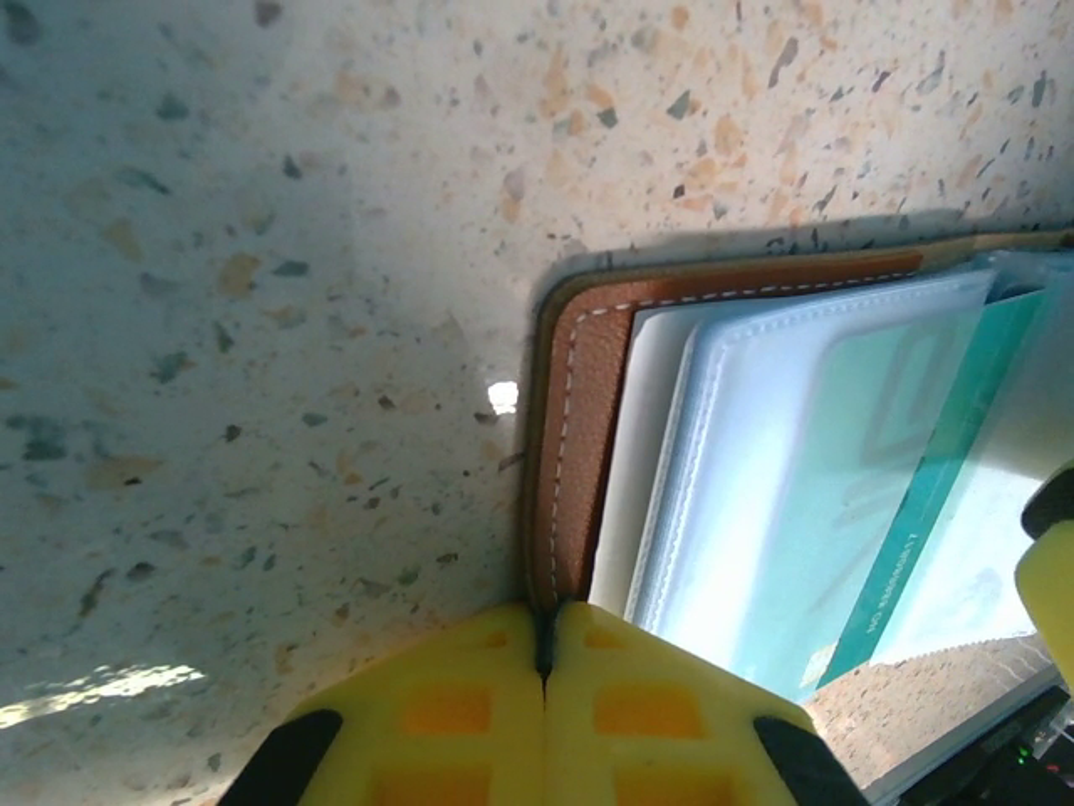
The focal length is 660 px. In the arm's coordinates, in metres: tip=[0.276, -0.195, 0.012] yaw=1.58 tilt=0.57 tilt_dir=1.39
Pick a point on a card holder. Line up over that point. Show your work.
Card holder: pixel (579, 420)
Spot straight below the gripper: (533, 624)
Offset right in the image ≈ 0.004 m
Offset up in the image ≈ 0.037 m
Image right, in the arm's axes = (cos(yaw), sin(yaw)) = (cos(1.58), sin(1.58)) = (-0.009, 1.000)
Image up, in the arm's axes = (-sin(yaw), cos(yaw)) = (-1.000, -0.009)
Move = offset right · image right + offset up · image up = 0.004 · (-0.009, 1.000) + 0.037 · (-1.000, -0.009) = (-0.037, 0.004) m
New position = tip + move = (0.276, -0.195) + (-0.037, 0.004) = (0.239, -0.191) m
Distance to move = √((-0.037)² + 0.004²) = 0.037 m
Lined up before moving (within 0.02 m)? 0.037 ≥ 0.02, so no
